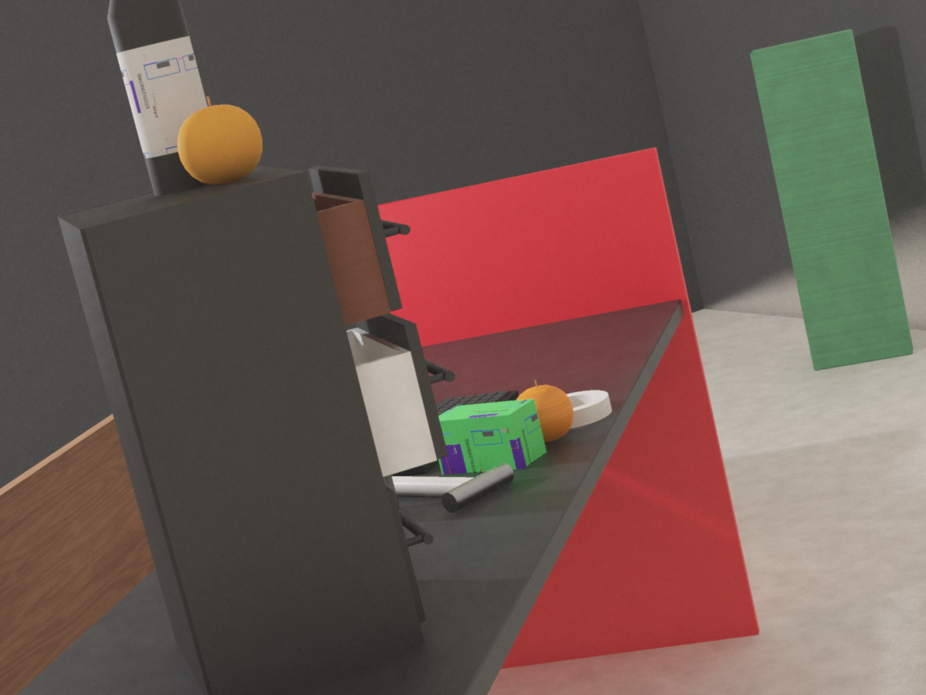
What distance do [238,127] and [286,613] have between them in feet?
1.567

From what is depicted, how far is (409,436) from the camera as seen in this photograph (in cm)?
183.9

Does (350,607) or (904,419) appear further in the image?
(904,419)

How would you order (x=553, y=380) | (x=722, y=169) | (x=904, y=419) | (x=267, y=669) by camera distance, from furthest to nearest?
(x=722, y=169) → (x=904, y=419) → (x=553, y=380) → (x=267, y=669)

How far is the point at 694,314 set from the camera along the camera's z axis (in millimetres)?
6414

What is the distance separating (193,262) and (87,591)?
1.016m

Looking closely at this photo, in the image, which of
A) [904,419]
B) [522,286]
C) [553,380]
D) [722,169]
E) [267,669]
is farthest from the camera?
[722,169]

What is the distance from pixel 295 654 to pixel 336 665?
0.145ft

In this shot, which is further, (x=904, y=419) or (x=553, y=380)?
(x=904, y=419)

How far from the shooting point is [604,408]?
2.577 meters

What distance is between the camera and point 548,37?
612.9 cm

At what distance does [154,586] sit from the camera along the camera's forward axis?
2274 mm

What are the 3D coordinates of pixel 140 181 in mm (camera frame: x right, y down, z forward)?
(-976, -501, 5570)

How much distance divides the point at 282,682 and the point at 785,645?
1.715m

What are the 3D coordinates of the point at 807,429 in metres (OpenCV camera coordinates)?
(0.875, 0.209, 4.670)

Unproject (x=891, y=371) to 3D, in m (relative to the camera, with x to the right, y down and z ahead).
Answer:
(1.173, 0.067, 5.033)

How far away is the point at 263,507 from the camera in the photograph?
178.0cm

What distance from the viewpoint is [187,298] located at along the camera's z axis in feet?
5.691

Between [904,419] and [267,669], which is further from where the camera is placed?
[904,419]

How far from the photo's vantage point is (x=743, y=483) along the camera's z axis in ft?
14.285

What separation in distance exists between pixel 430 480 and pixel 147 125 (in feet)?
2.275

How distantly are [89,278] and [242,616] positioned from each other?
35.9 cm

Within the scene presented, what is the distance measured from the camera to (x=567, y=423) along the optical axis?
2.491m
